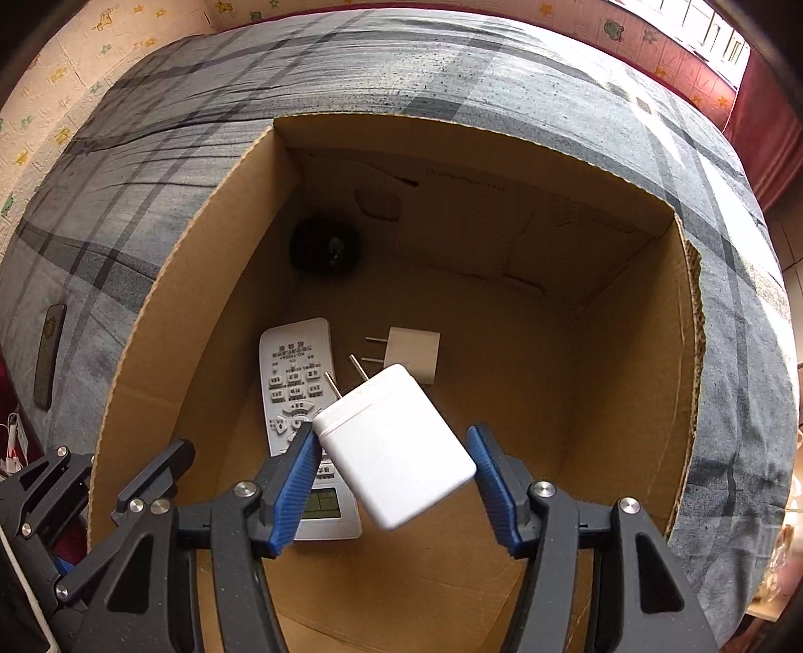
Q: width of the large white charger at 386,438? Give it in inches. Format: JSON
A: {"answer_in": 1.6}
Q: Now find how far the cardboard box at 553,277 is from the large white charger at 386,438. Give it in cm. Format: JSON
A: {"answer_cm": 15.1}
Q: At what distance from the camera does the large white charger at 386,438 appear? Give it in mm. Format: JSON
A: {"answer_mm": 103}
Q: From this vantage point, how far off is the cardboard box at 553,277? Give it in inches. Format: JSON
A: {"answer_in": 7.1}
